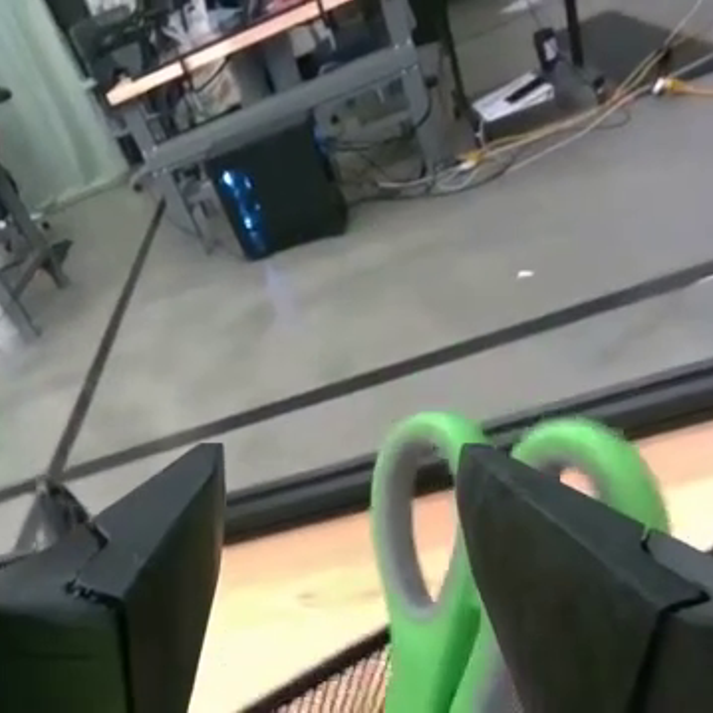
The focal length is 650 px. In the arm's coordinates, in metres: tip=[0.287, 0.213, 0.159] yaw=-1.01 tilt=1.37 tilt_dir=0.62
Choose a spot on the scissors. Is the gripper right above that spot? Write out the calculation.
Scissors: at (445, 654)
Going straight down, the gripper lands at: (401, 682)
Gap right in the picture ≈ 0.011 m
Gap up in the picture ≈ -0.001 m
Picture right, in the arm's axes = (cos(yaw), sin(yaw)) = (cos(-1.01), sin(-1.01)) = (0.532, -0.847)
Picture up, in the arm's axes = (-sin(yaw), cos(yaw)) = (0.847, 0.532)
Move = gap right × picture right + gap up × picture up = 0.011 × (0.532, -0.847) + (-0.001) × (0.847, 0.532) = (0.005, -0.010) m
Goal = tip + move = (0.287, 0.213) + (0.005, -0.010) = (0.292, 0.203) m
Length of the move = √(0.005² + (-0.010)²) = 0.011 m
Lined up (within 0.02 m)? 0.011 < 0.02, so yes
